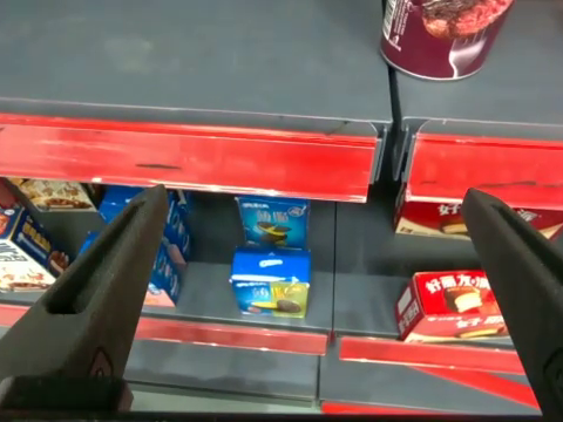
- closer: the spot at 27,151 or the spot at 106,287: spot at 106,287
- the spot at 327,111 minus the spot at 524,244 depth (centimetres): 12.3
- the spot at 330,374 depth (from camera) (centimetres): 72.9
- the spot at 521,19 camera depth (centimetres): 25.6
- the spot at 133,215 range from camera (centimetres): 10.6
